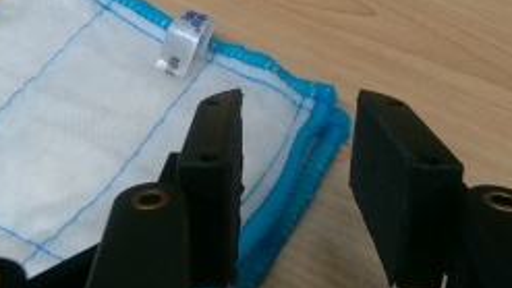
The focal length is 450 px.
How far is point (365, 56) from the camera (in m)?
0.172
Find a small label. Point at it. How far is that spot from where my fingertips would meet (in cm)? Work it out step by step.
Where the fingertips would meet: pixel (289, 135), depth ~ 11.2 cm
Small label: pixel (189, 32), depth ~ 15.4 cm
Ahead = object depth - fingertip depth = 15.4 - 11.2 = 4.2 cm
Right of the fingertips ~ -3.1 cm
Down from the fingertips ~ -3.3 cm
Total distance = sqrt(ahead**2 + right**2 + down**2) = sqrt(4.2**2 + (-3.1)**2 + (-3.3)**2) = 6.2 cm
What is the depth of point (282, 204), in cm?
13.8
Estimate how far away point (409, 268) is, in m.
0.075
